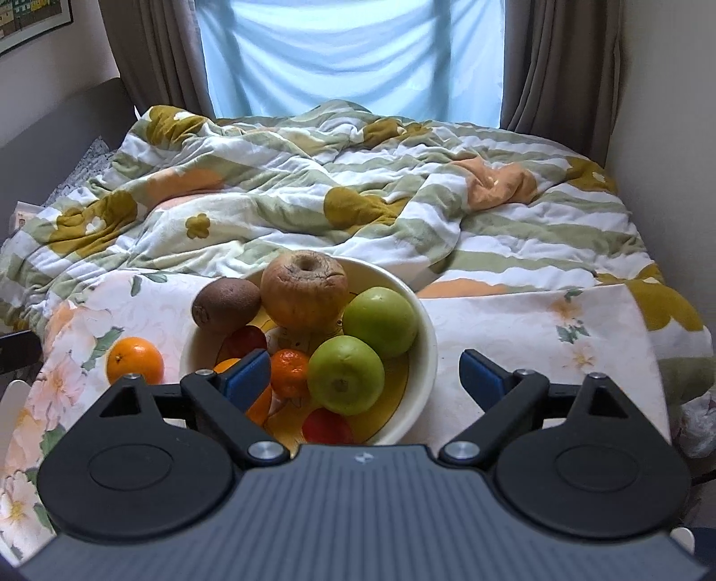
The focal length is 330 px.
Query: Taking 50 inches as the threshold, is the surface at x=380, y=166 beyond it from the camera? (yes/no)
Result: no
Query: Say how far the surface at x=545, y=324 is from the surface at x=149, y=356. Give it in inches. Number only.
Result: 14.1
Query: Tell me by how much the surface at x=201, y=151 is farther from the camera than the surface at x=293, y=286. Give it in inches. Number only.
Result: 22.2
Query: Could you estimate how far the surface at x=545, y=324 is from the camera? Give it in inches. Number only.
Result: 11.0
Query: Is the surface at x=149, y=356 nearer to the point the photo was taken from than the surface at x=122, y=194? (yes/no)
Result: yes
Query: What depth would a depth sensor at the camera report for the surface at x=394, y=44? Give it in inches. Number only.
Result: 43.5
